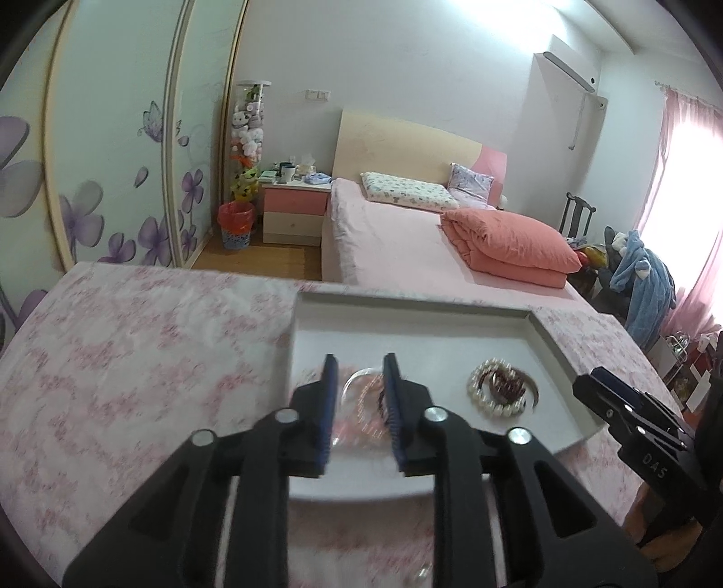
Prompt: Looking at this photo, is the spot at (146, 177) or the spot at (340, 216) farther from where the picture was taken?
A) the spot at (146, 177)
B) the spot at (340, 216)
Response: B) the spot at (340, 216)

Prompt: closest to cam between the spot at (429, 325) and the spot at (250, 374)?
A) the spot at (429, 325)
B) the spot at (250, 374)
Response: B) the spot at (250, 374)

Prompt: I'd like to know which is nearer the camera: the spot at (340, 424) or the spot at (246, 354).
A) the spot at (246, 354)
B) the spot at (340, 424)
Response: B) the spot at (340, 424)

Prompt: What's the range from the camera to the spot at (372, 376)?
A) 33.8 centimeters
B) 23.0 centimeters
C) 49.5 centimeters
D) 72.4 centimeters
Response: B) 23.0 centimeters

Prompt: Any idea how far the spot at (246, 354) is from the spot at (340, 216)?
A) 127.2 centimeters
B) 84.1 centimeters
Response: A) 127.2 centimeters

